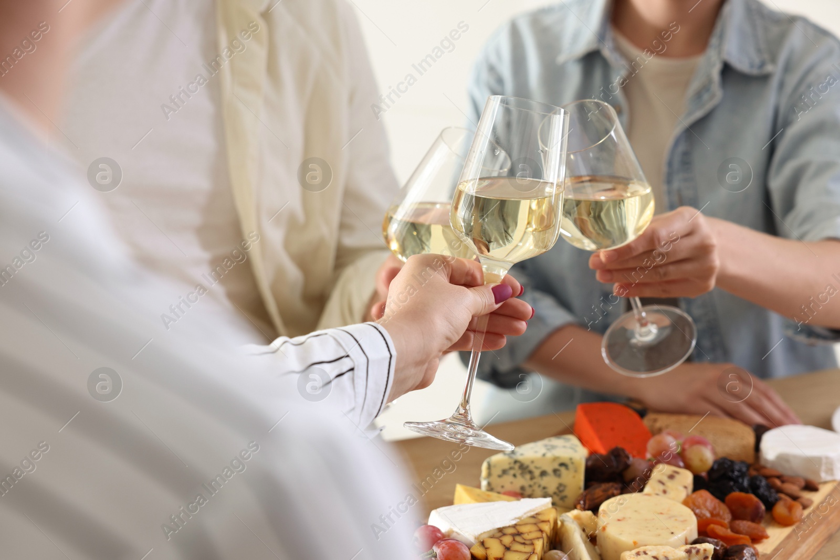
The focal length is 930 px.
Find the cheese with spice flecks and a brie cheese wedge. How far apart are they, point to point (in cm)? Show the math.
Cheese with spice flecks: pixel (539, 470), depth ≈ 66.8 cm
Brie cheese wedge: pixel (483, 517), depth ≈ 58.3 cm
Gap in the image plane ≈ 4.8 cm
Depth gap = 66.8 − 58.3 = 8.5 cm
Straight-line distance = √(gap in the image plane² + depth gap²) = √(4.8² + 8.5²) = 9.8 cm
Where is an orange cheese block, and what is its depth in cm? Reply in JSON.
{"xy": [611, 428], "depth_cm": 74.2}
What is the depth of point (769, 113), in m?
0.981
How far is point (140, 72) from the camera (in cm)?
79.4
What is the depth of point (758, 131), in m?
0.986
